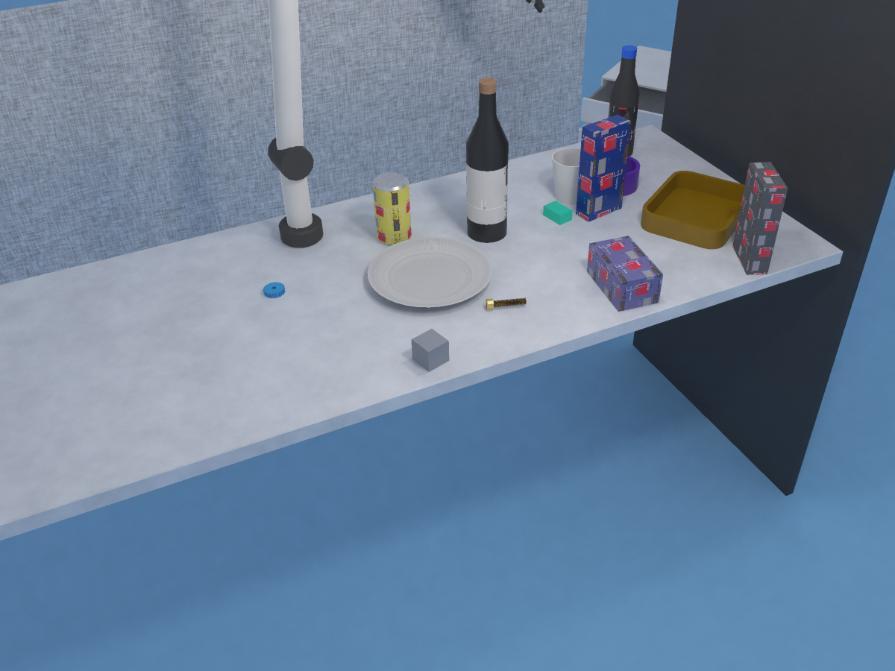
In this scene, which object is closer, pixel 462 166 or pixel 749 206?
pixel 749 206

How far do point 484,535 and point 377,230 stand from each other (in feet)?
2.424

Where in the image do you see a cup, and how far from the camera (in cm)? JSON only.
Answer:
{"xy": [566, 174], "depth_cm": 175.6}

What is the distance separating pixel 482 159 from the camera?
1597 mm

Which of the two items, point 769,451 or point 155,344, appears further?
point 769,451

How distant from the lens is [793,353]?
1912mm

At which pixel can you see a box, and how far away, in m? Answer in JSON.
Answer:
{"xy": [603, 167], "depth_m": 1.694}

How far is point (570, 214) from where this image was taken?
68.87 inches

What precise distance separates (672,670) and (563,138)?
1.345 m

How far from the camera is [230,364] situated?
1439 millimetres

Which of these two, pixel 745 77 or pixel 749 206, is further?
pixel 745 77

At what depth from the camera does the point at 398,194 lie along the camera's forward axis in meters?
1.637

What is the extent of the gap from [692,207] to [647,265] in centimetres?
32.3

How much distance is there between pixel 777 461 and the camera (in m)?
2.066

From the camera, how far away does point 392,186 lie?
1631mm

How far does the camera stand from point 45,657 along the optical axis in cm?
179.3

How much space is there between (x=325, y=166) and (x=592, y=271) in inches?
32.44

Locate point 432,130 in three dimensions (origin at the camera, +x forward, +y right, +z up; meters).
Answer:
(2.211, -0.037, 0.501)

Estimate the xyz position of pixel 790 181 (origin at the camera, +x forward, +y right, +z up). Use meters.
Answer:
(1.776, 0.673, 0.302)
